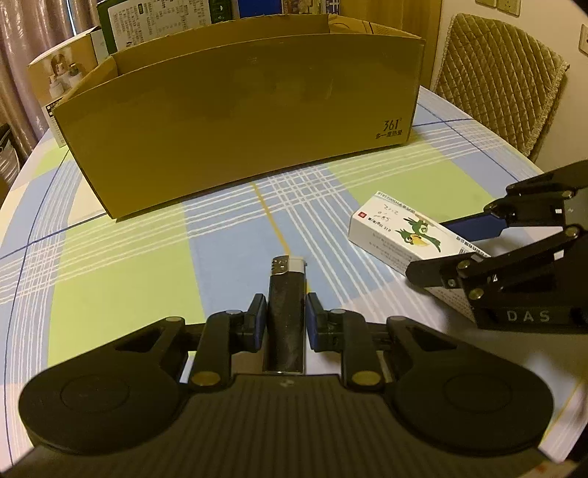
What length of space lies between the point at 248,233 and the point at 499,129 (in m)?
0.828

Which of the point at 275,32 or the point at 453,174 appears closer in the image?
the point at 453,174

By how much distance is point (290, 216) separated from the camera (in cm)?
22.9

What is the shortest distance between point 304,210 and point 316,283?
2.84 inches

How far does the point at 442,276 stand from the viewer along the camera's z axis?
140mm

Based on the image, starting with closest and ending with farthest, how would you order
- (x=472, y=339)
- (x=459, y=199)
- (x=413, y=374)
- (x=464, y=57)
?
(x=413, y=374) < (x=472, y=339) < (x=459, y=199) < (x=464, y=57)

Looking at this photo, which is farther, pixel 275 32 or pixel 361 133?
pixel 275 32

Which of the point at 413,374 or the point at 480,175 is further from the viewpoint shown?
the point at 480,175

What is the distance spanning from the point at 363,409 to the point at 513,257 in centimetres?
10.3

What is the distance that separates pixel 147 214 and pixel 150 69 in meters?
0.138

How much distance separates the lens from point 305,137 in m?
0.244

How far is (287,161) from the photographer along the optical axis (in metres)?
0.259

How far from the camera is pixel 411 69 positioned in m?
0.215

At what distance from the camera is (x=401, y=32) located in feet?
0.700

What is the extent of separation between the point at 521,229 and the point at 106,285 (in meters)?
0.387

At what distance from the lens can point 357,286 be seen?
0.180m

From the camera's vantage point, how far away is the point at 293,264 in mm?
184

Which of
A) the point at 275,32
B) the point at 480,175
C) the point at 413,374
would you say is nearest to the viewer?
the point at 413,374

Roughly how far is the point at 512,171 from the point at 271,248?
12.83 inches

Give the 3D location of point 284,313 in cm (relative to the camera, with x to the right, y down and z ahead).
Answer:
(-0.1, 4.5, 15.0)

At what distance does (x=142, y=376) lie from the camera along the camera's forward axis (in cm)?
5.6

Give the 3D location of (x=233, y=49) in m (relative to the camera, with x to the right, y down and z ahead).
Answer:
(-0.038, -0.131, 0.161)

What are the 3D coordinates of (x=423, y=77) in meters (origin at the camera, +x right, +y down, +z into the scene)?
(0.517, -0.589, 0.824)
